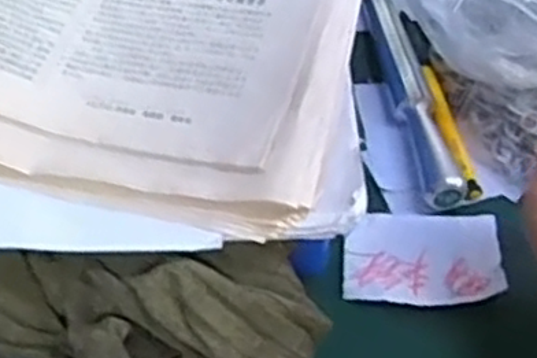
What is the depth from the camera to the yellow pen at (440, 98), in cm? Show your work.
Edges: (404, 14), (475, 200)
Real size across the view ≈ 11.1 cm
Size in pixels = √((475 - 404)² + (200 - 14)²) = 199 px
Focal length ≈ 850 px
Distance = focal length × real size / size in pixels = 850 × 11.1 / 199 = 47.4 cm
